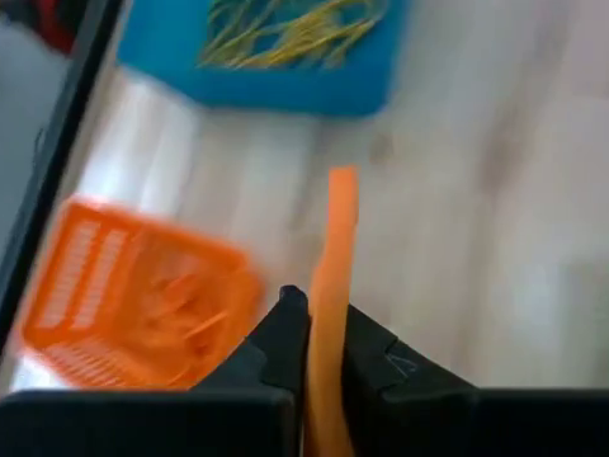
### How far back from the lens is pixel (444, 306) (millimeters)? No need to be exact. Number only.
238

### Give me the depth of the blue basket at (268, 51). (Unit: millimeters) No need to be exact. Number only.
308

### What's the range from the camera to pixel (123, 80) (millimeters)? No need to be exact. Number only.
361

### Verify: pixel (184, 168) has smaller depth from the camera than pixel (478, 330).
No.

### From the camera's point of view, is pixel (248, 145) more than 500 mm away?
No.

